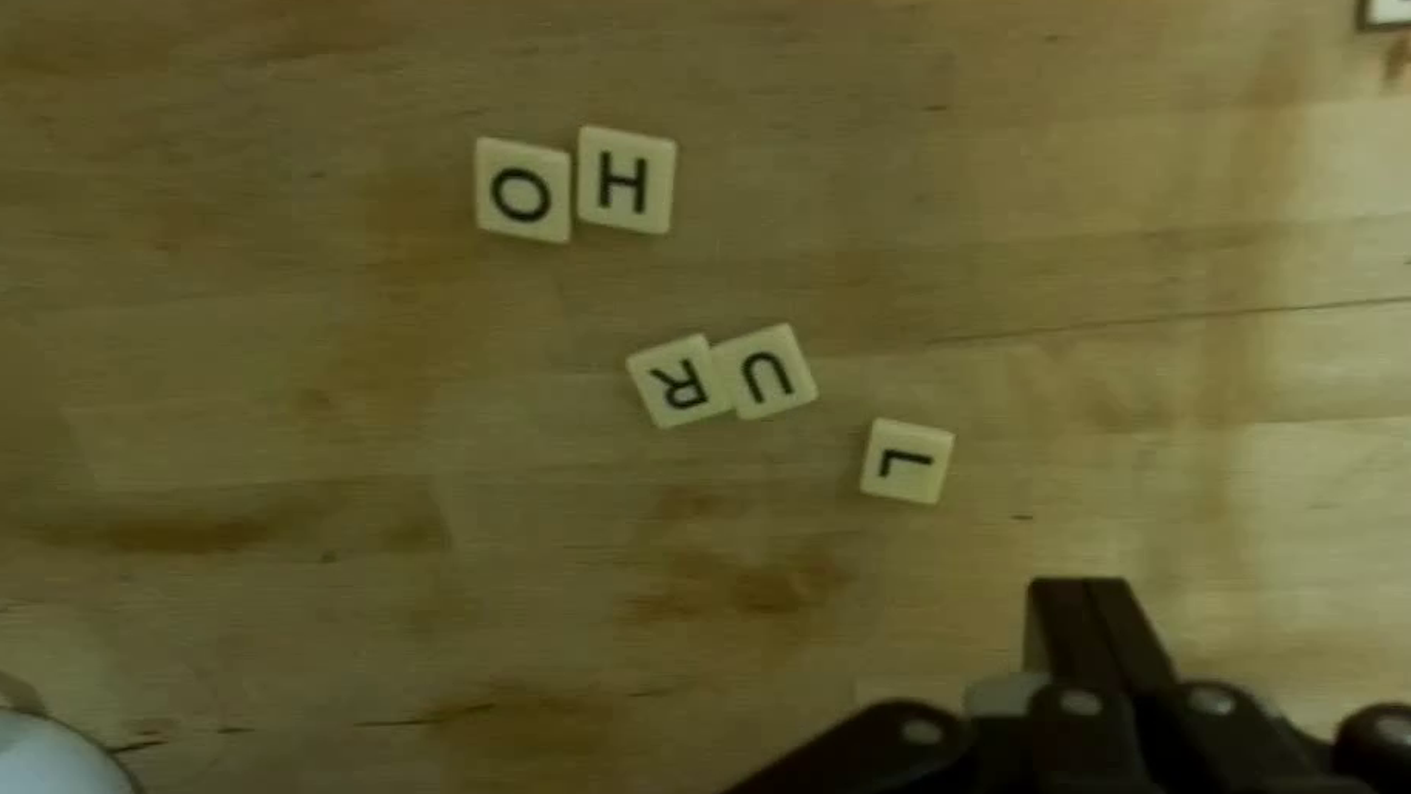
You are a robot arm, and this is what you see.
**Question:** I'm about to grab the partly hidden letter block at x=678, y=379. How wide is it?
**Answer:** ~19 millimetres

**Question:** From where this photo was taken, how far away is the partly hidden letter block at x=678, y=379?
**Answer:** ~251 millimetres

